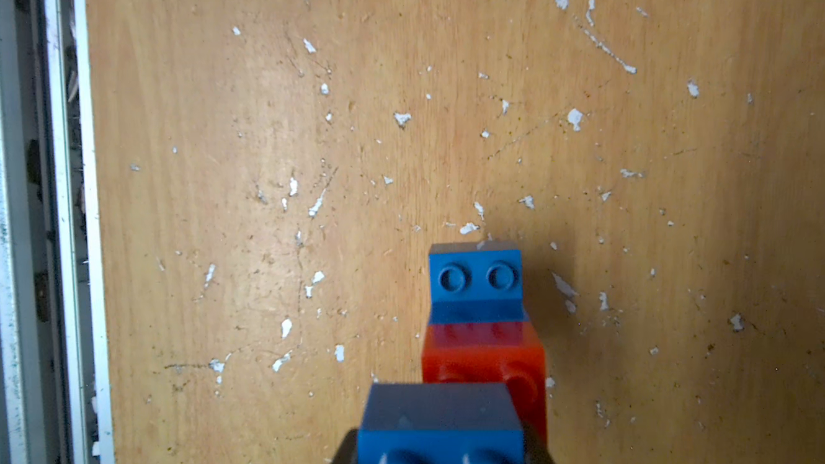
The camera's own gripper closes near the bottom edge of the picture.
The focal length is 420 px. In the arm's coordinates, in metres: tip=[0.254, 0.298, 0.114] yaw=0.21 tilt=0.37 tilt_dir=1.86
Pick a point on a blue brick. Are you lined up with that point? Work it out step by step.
Blue brick: pixel (441, 433)
Where the gripper would land: (429, 449)
Error right in the picture ~ 0.002 m
Error up in the picture ~ 0.015 m
Picture right, in the arm's axes = (cos(yaw), sin(yaw)) = (cos(0.21), sin(0.21)) = (0.978, 0.208)
Picture up, in the arm's axes = (-sin(yaw), cos(yaw)) = (-0.208, 0.978)
Move = error right * picture right + error up * picture up = 0.002 * (0.978, 0.208) + 0.015 * (-0.208, 0.978) = (-0.001, 0.015) m
Goal = tip + move = (0.254, 0.298) + (-0.001, 0.015) = (0.253, 0.313) m
Length of the move = sqrt((-0.001)**2 + 0.015**2) = 0.015 m
Lined up (within 0.02 m)? 0.015 < 0.02, so yes
